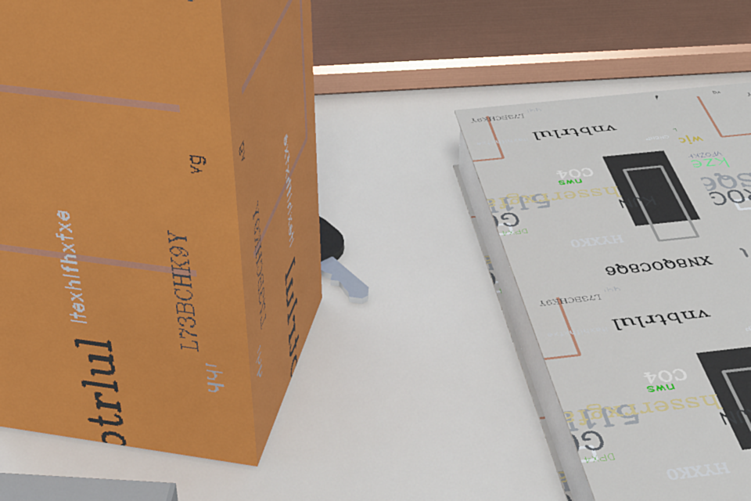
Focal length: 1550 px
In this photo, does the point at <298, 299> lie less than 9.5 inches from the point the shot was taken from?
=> no
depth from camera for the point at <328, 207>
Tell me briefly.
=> Around 19.8 inches.
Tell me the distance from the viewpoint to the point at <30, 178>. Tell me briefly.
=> 14.5 inches or so.
